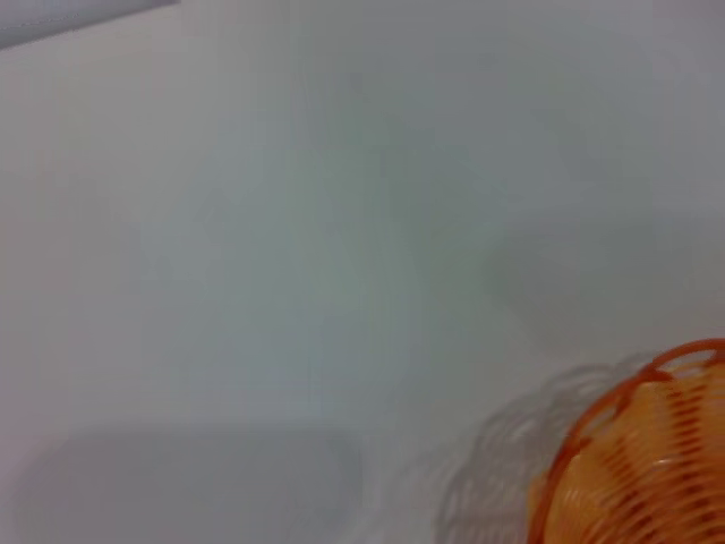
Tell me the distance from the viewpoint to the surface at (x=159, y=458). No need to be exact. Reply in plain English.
Roughly 22 centimeters.

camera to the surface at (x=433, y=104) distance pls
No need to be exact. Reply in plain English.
The surface at (x=433, y=104) sits about 31 centimeters away.

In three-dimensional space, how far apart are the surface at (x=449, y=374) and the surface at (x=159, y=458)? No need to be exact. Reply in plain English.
The distance is about 10 centimeters.

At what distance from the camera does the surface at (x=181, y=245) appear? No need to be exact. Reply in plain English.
Looks like 26 centimeters.

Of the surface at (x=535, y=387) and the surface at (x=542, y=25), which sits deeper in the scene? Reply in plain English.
The surface at (x=542, y=25) is deeper.

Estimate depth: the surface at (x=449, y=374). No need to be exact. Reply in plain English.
It's roughly 25 centimeters from the lens.

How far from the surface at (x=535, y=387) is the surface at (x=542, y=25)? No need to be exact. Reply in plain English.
That's roughly 19 centimeters.

